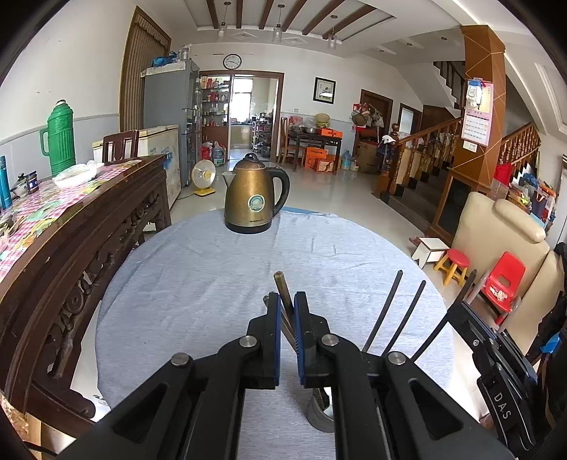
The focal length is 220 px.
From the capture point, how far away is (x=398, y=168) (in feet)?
9.178

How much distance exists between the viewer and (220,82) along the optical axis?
342.5 cm

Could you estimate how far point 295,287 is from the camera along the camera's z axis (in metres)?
0.481

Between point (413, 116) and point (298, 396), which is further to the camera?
point (413, 116)

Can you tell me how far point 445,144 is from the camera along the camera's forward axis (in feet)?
8.718

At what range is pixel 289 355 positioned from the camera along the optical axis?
0.335m

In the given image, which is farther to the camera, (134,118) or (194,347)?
(134,118)

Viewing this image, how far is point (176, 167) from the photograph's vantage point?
7.384 ft

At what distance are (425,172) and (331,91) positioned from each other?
2694 millimetres

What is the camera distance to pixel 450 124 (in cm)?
245.3

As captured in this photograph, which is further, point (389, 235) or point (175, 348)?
point (389, 235)

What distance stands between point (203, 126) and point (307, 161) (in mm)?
2272

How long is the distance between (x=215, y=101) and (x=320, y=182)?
2771 millimetres

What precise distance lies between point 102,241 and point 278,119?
4544 mm

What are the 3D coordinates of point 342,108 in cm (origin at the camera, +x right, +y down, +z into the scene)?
(134.5, -303.3, 410.0)

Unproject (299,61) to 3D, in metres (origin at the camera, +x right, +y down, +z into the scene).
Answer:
(0.343, -3.812, 3.352)

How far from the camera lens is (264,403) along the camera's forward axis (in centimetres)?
25.6

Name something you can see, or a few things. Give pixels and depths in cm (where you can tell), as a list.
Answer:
- green thermos [60, 138]
- brown chopstick [283, 293]
- cup [319, 413]: 19.8 cm
- round table [198, 289]: 44.1 cm
- bronze electric kettle [253, 196]: 61.4 cm
- dark carved wooden sideboard [81, 248]
